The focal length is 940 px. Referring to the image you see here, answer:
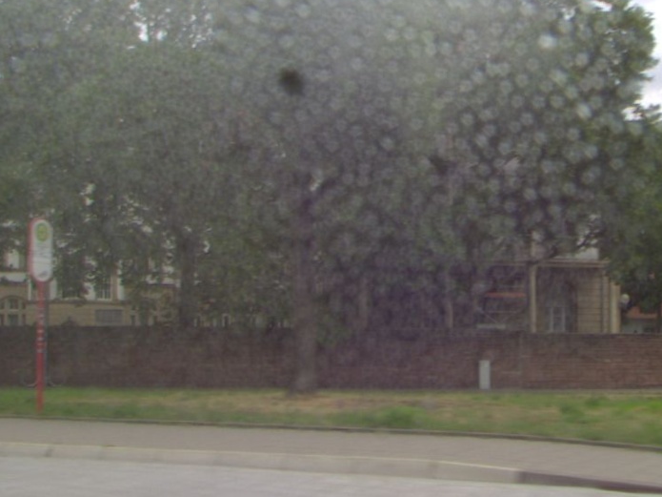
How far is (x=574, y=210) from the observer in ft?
115

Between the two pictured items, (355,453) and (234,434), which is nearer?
(355,453)

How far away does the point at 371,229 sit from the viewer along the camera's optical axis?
3374 centimetres

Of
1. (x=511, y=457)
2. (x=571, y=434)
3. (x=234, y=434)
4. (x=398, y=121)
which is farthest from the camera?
(x=398, y=121)

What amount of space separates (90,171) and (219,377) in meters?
9.24

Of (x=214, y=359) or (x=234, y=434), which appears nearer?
(x=234, y=434)

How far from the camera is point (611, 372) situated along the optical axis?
37788 millimetres

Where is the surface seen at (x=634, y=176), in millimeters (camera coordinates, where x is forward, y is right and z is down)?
(38980, 12876, -2937)

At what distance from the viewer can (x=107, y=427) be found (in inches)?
605

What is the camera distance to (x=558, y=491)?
882cm

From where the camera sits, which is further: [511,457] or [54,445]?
[54,445]

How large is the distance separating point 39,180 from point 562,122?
17.9 m

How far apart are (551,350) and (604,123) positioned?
9.09 metres

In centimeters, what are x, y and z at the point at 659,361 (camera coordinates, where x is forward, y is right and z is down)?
(3808, 1379, 452)

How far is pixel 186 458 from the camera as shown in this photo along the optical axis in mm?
11813

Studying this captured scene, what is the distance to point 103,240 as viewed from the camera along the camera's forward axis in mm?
35276

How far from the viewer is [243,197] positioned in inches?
1522

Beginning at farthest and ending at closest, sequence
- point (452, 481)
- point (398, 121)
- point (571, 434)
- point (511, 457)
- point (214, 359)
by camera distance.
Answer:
point (214, 359), point (398, 121), point (571, 434), point (511, 457), point (452, 481)

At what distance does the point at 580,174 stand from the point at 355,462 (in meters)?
28.2

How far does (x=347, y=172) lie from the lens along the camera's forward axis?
1851cm

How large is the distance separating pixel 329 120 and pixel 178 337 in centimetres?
2058

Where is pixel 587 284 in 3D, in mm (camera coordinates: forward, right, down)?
(51461, 14371, 1967)

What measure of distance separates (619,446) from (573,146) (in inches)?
866
